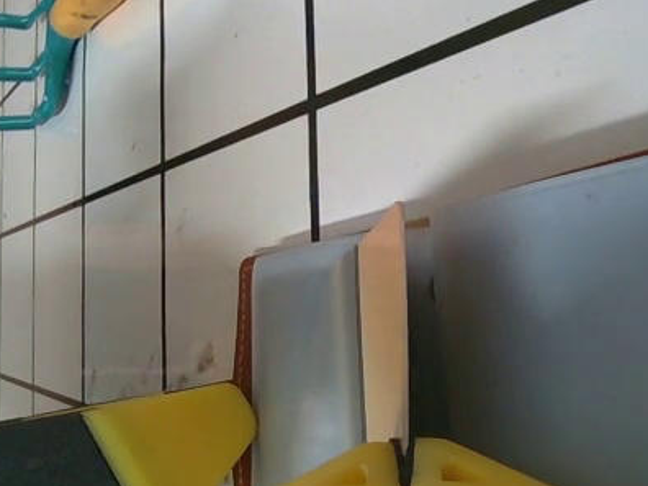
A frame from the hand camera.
Relative to the camera, point (161, 472) sits at a depth of 147 mm.
The scene depth at point (148, 370) is 260 mm.
Of the two, point (535, 336) and point (272, 444), the farther is point (272, 444).
